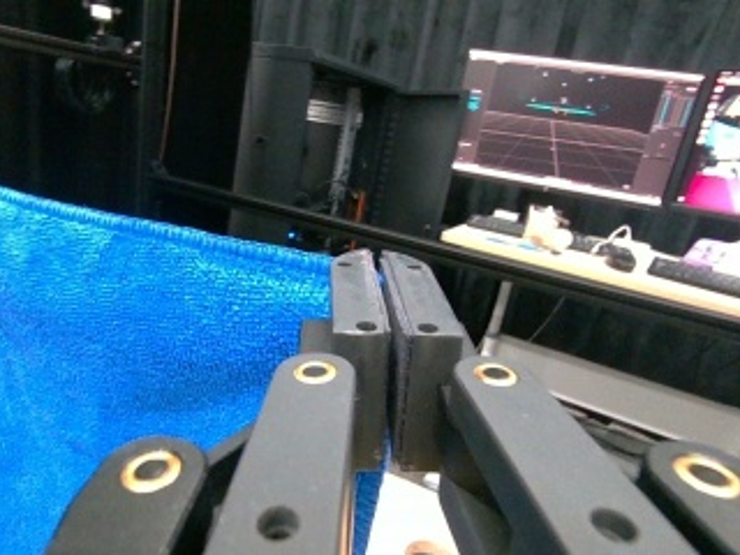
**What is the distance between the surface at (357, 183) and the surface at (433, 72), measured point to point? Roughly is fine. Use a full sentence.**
From the surface at (357, 183) to the surface at (433, 72) it is 53 centimeters.

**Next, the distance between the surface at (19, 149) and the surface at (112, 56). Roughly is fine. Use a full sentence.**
The 3D distance between the surface at (19, 149) and the surface at (112, 56) comes to 34 centimeters.

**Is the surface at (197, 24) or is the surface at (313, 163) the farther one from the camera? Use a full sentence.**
Checking the surface at (197, 24) against the surface at (313, 163), the farther from the camera turns out to be the surface at (313, 163).

